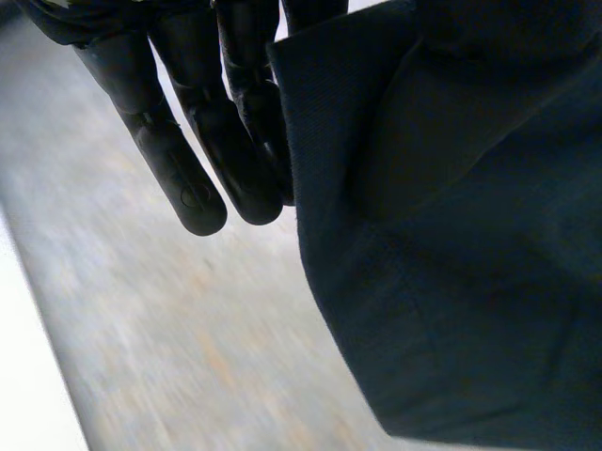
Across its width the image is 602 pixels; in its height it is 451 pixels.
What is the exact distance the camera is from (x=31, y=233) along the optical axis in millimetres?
750

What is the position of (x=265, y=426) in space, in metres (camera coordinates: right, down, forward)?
(-0.052, 0.282, 0.523)

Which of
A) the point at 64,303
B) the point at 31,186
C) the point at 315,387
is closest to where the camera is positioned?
the point at 315,387

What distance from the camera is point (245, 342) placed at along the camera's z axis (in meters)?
0.58

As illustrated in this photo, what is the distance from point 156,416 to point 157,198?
39.3cm

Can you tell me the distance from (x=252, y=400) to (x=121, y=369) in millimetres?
228

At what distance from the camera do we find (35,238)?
743 millimetres

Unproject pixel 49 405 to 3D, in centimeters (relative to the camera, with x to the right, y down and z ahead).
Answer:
(-40.7, 28.6, 59.0)

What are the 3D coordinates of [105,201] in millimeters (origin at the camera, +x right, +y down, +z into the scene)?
(-401, -56, 751)

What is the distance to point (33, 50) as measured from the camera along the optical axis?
103.7cm

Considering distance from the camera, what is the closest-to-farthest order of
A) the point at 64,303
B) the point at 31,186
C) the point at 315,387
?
1. the point at 315,387
2. the point at 64,303
3. the point at 31,186

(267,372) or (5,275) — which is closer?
(267,372)

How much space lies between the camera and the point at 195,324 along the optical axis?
606 mm

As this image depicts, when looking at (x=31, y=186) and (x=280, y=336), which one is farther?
(x=31, y=186)

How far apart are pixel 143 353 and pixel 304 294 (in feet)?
0.92

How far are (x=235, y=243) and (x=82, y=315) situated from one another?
30.1 cm

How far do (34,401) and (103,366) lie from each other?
0.12 m

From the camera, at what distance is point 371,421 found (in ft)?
1.65

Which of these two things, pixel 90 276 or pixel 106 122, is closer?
pixel 90 276

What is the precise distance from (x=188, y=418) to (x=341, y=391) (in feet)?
0.76

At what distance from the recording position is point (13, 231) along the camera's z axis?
0.76 metres

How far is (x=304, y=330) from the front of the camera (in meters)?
0.57

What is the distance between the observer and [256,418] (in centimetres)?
53.0
